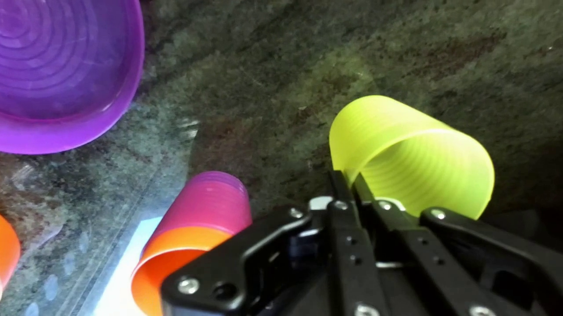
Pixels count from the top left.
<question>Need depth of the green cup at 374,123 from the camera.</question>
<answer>6.6 inches</answer>
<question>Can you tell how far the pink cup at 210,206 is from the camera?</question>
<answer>8.6 inches</answer>
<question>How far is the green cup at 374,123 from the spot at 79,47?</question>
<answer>7.9 inches</answer>
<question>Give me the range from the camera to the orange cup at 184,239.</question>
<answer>7.1 inches</answer>
